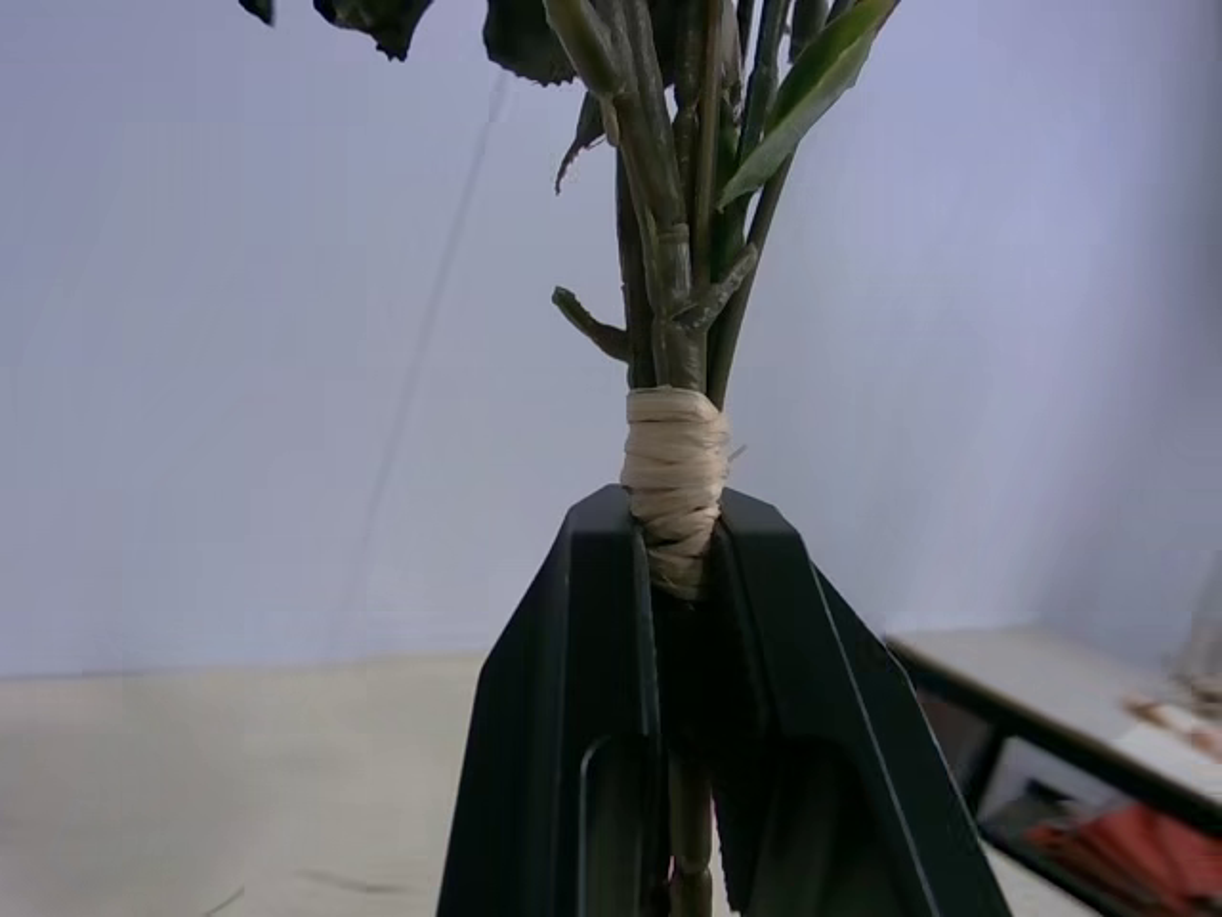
Please tell me how long the raffia binding is. approximately 0.8 inches
camera to the raffia binding distance pls approximately 3.2 inches
Can the hand, opened 0.95 inches, get around the raffia binding? yes
